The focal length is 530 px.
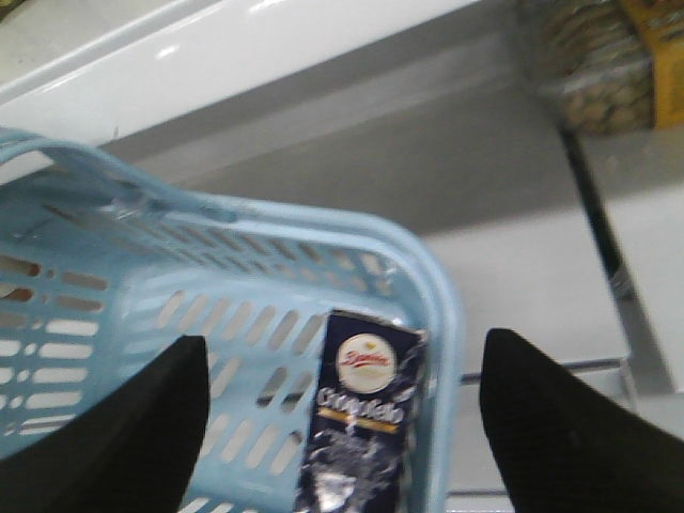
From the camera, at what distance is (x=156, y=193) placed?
254 millimetres

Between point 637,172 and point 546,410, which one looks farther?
point 637,172

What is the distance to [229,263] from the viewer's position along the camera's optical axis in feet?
1.208

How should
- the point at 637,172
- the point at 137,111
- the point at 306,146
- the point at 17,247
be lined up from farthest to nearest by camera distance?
the point at 306,146, the point at 637,172, the point at 17,247, the point at 137,111

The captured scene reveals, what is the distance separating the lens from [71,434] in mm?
78

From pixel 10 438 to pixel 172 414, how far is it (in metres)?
0.312

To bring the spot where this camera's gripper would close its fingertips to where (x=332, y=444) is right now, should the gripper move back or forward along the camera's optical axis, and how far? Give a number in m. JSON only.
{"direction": "forward", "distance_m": 0.091}

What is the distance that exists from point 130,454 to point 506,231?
404mm

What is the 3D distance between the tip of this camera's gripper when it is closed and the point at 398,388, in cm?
10.1

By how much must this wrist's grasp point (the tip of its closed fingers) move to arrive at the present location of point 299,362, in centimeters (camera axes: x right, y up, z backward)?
(-3.1, -6.1, -26.8)

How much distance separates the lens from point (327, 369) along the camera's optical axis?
0.219 meters

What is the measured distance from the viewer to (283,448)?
14.81 inches

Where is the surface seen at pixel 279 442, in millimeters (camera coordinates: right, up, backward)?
(-44, -145, -377)

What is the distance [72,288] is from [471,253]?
0.311 meters

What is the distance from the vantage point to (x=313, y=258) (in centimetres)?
30.1

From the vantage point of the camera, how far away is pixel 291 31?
0.172 m

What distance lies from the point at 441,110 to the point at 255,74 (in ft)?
1.403

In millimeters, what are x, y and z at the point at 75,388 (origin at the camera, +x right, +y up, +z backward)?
(-191, -108, -383)

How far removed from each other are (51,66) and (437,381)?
0.647 feet

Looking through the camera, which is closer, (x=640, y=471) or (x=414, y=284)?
(x=640, y=471)

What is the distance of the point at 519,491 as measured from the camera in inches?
3.99

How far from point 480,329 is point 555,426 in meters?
0.325

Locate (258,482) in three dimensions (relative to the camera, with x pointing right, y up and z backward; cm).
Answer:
(-5.8, -17.0, -37.1)

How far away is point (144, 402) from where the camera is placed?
0.087 meters

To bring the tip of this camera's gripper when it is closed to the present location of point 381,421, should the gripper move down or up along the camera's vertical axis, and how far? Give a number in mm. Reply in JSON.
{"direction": "down", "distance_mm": 43}

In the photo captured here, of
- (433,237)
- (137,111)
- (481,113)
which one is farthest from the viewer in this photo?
(481,113)

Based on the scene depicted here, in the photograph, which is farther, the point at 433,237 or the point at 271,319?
the point at 433,237
